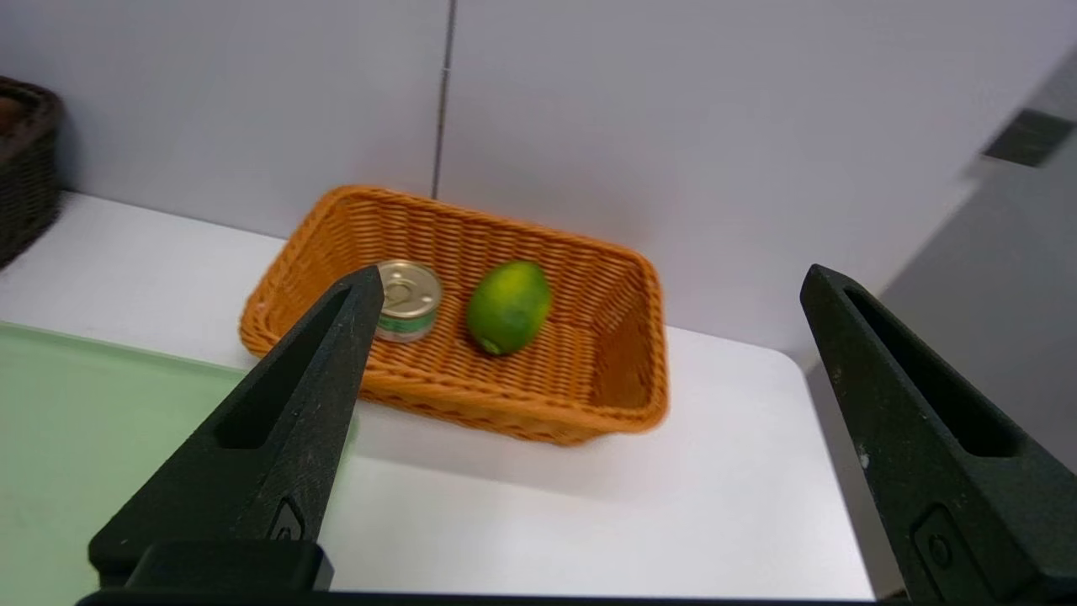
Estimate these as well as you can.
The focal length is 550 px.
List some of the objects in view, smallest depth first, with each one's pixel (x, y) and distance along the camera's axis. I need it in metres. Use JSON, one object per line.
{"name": "green placemat", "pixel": [84, 423], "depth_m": 0.369}
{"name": "dark brown wicker basket", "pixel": [29, 187], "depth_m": 0.435}
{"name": "tin can", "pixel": [412, 292], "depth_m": 0.452}
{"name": "orange wicker basket", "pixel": [597, 366], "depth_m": 0.489}

